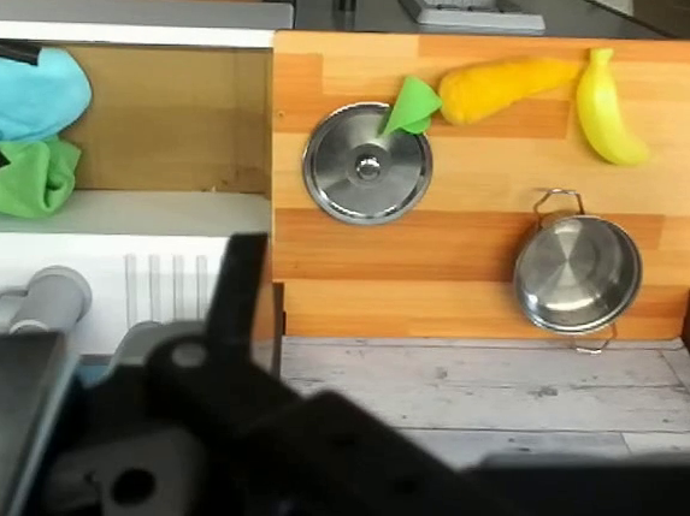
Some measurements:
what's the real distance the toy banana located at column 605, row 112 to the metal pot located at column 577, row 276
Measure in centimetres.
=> It comes to 13.9 cm.
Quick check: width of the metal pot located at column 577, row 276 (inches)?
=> Best guess: 3.9 in.
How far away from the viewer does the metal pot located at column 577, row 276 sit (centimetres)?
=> It's roughly 69.6 cm from the lens.
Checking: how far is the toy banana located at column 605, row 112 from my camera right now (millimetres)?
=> Roughly 637 mm from the viewpoint.
